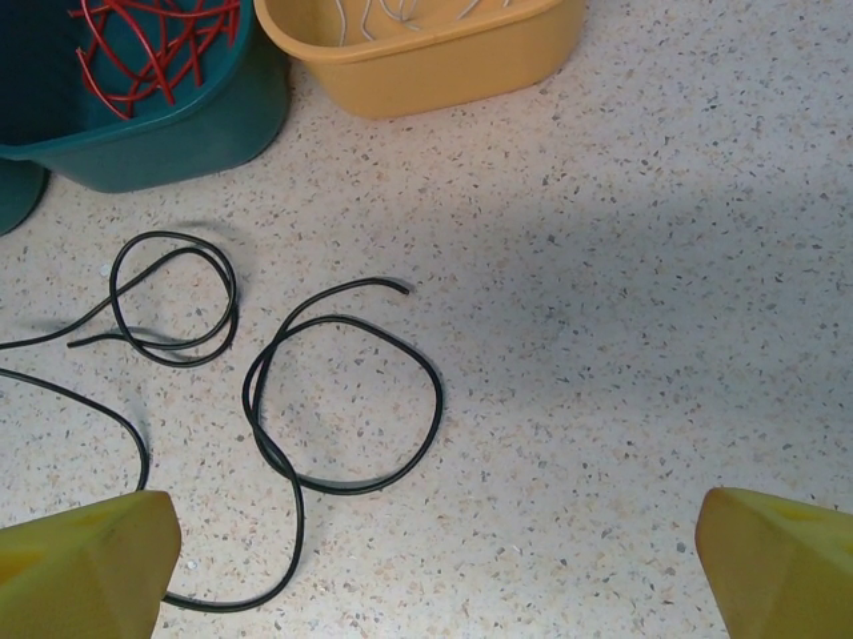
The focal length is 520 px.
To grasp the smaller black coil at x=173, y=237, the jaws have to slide left.
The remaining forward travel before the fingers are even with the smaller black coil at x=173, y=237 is 19.6cm.
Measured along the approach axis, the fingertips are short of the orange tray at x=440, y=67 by 19.9cm.
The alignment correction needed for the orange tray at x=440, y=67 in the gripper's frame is 0.3cm to the right and 7.3cm up.
